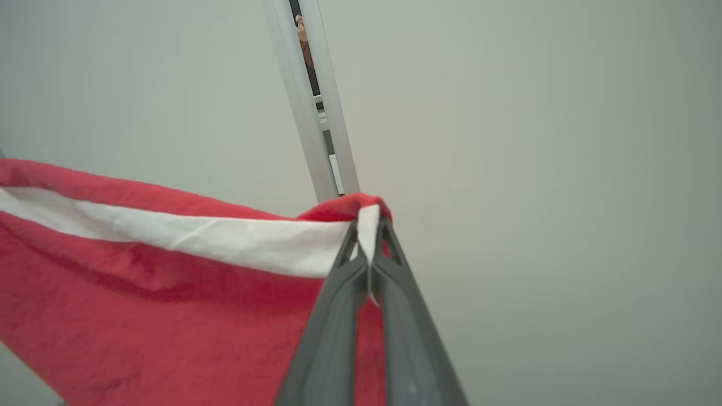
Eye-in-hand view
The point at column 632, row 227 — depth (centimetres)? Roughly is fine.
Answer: 39 cm
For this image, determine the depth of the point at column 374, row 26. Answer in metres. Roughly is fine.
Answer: 0.40 m
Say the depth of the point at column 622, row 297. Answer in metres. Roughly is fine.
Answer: 0.42 m
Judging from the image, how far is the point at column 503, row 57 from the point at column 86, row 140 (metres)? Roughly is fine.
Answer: 0.85 m
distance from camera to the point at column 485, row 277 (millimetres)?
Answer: 466 mm
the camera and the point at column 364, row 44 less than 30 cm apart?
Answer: nope
